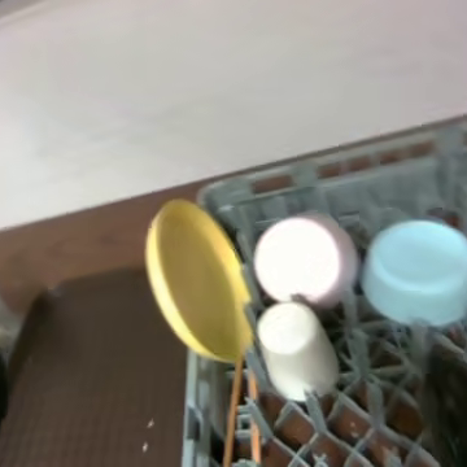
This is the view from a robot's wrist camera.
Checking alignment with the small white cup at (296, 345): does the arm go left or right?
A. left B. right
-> B
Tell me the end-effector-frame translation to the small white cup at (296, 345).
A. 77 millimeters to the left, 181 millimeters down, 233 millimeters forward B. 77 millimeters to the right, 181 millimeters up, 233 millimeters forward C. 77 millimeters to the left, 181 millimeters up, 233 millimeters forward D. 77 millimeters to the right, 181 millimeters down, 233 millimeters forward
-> D
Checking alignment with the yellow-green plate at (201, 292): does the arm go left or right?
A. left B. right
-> A
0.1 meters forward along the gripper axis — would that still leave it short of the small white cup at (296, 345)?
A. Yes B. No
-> A
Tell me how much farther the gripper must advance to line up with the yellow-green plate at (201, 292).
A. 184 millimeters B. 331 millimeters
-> B
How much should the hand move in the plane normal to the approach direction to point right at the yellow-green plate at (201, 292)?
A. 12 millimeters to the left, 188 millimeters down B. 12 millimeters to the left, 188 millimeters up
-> A
